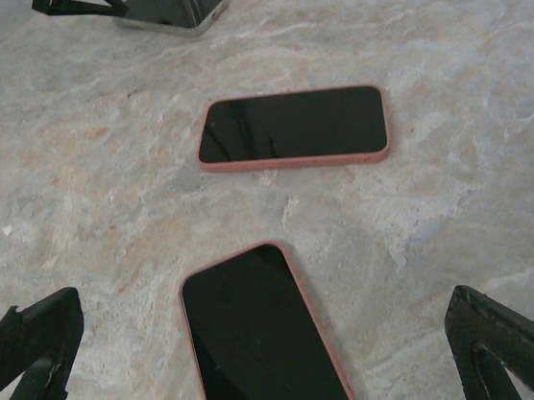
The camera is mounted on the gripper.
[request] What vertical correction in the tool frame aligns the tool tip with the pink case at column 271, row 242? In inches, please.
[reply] It's 3.0 inches down.
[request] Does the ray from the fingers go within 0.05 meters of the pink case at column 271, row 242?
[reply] No
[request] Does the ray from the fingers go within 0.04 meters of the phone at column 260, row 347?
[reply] No
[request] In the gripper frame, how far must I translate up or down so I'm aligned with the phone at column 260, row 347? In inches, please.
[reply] It's 4.3 inches down.
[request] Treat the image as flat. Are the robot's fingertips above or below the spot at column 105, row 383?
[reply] The robot's fingertips appear above the spot at column 105, row 383 in the image.
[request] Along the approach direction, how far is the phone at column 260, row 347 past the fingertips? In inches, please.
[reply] Around 3.0 inches forward.
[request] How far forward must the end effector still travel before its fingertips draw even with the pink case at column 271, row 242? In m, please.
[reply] Roughly 0.130 meters.
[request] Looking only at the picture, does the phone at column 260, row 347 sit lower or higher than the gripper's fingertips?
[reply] The phone at column 260, row 347 is lower in the picture.
